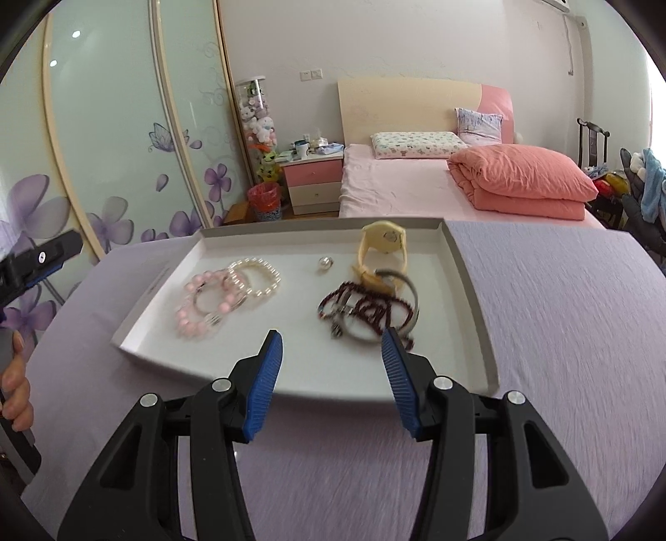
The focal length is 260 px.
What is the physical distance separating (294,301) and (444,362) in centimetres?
14.4

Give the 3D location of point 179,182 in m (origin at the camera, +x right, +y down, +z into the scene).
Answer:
(-0.891, -0.509, 1.245)

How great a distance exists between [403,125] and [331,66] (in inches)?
29.02

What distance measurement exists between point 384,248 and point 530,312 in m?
0.168

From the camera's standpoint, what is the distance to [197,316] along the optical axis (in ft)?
0.780

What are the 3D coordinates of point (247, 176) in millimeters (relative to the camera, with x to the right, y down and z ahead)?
(-747, -822, 2071)

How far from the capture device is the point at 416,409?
0.211 feet

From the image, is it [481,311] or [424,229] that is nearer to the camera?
[481,311]

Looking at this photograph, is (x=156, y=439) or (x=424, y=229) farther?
(x=424, y=229)

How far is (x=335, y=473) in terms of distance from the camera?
120 millimetres

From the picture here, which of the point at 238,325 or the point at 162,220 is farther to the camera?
the point at 162,220

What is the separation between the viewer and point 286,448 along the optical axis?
0.445 ft

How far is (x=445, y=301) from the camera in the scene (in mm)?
214

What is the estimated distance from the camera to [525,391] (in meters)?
0.133

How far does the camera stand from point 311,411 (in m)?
0.152

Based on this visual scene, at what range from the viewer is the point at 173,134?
112.5 centimetres

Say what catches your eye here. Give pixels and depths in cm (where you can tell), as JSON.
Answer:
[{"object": "yellow watch", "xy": [381, 246], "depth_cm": 27.1}, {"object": "white shallow tray", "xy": [333, 374], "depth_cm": 17.7}, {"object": "pearl bracelet", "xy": [258, 276]}, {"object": "lilac tablecloth", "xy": [562, 333]}, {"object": "small silver ring", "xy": [324, 263]}]

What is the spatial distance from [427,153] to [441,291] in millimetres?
1529
